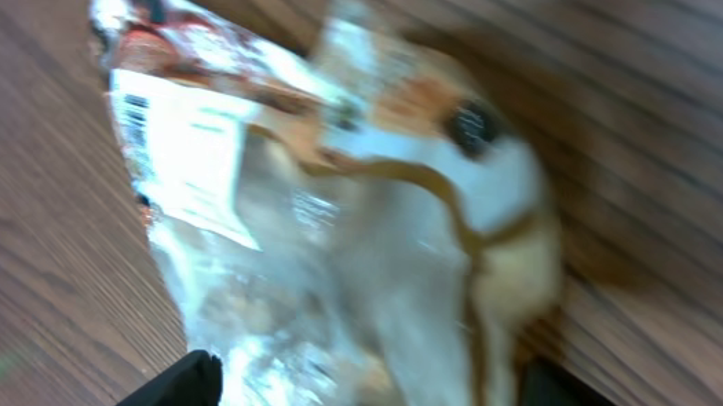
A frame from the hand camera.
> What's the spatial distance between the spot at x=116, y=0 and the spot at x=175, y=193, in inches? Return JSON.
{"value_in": 2.2}
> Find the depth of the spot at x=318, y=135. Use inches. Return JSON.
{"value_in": 4.2}
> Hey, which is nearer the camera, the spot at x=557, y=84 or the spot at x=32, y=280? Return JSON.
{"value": "spot at x=557, y=84"}
